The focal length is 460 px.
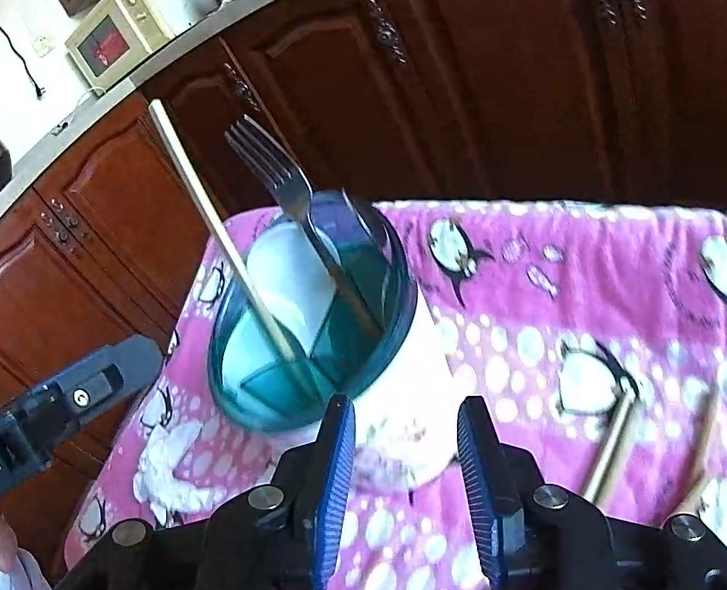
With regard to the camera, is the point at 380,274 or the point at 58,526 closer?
the point at 380,274

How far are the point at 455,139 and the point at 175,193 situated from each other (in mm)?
829

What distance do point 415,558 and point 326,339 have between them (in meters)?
0.14

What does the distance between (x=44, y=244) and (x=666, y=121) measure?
4.558ft

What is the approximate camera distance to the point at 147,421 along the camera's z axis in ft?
1.37

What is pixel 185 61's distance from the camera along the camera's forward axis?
0.98m

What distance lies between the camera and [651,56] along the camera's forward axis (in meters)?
0.58

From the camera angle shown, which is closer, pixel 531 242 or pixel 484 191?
pixel 531 242

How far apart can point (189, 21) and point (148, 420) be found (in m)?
1.32

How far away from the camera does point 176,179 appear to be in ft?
4.11

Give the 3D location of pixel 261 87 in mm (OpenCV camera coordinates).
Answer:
(-245, -482, 976)

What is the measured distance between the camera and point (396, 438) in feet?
0.69

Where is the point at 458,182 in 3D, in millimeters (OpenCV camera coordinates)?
(212, -253, 991)

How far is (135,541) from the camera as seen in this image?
6.6 cm

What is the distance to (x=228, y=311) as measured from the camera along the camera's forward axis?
0.837 feet

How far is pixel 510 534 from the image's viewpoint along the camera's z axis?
66 mm

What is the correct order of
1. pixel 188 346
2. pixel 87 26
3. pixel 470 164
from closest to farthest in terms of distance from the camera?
pixel 188 346, pixel 470 164, pixel 87 26

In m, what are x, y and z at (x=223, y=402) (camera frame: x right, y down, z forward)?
(-0.070, 0.053, 0.216)

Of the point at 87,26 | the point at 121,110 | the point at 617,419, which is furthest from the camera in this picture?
the point at 87,26

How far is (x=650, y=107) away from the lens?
65.0cm

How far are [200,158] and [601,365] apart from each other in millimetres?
1263

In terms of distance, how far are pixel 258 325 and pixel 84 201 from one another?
1.05 m
